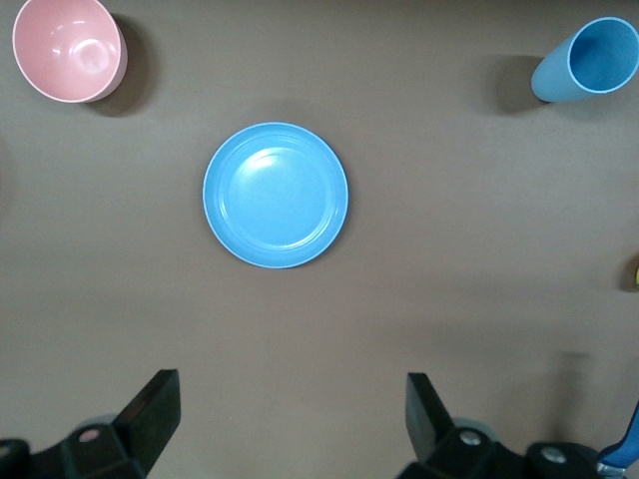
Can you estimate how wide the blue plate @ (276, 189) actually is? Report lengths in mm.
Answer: 200 mm
